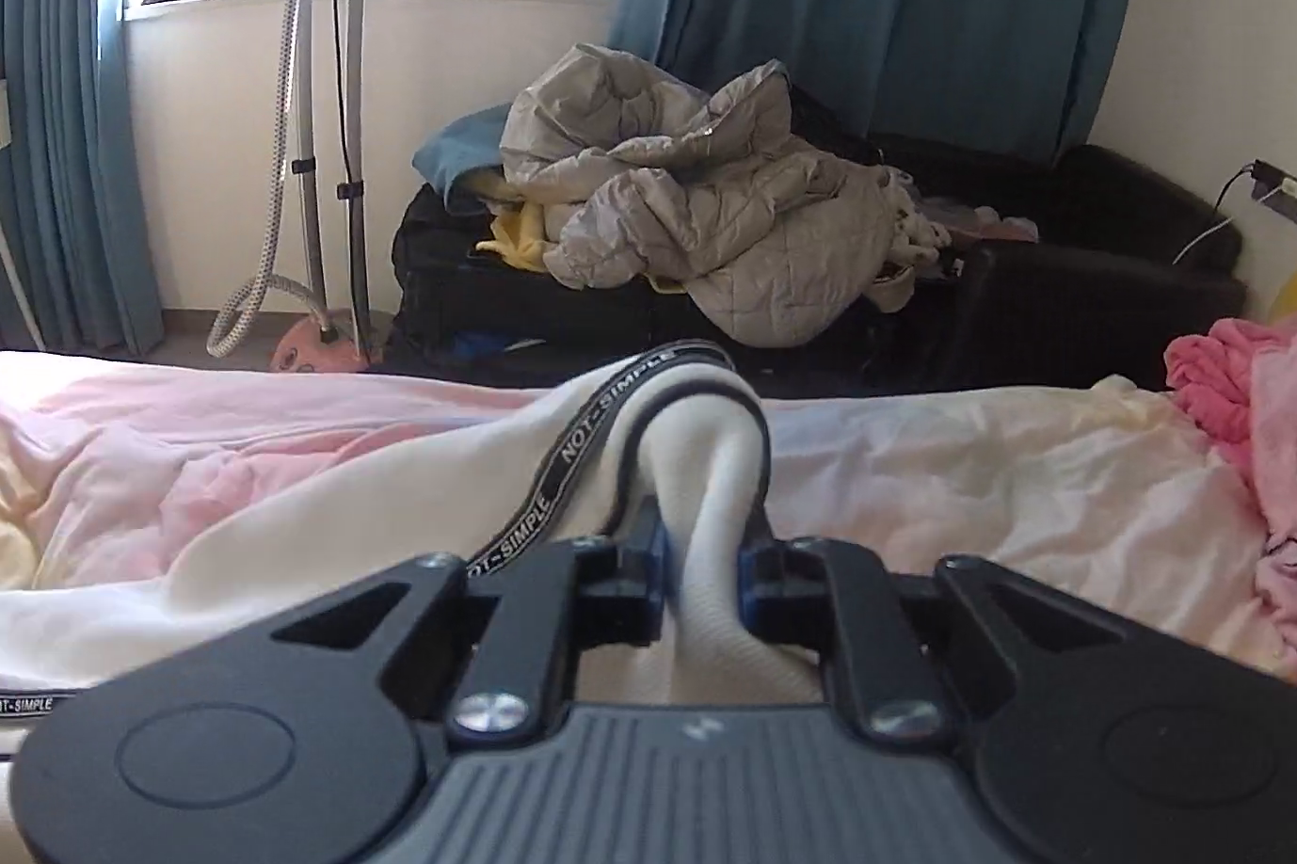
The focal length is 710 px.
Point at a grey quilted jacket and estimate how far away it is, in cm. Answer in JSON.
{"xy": [716, 210], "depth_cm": 105.4}
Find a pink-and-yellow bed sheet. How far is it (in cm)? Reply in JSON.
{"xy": [246, 436], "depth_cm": 41.2}
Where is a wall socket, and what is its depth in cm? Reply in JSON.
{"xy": [1290, 196], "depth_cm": 98.7}
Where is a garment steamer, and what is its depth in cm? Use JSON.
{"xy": [355, 115], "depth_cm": 102.3}
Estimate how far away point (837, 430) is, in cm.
51.9
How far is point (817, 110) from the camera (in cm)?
142.8
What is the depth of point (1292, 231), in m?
1.006
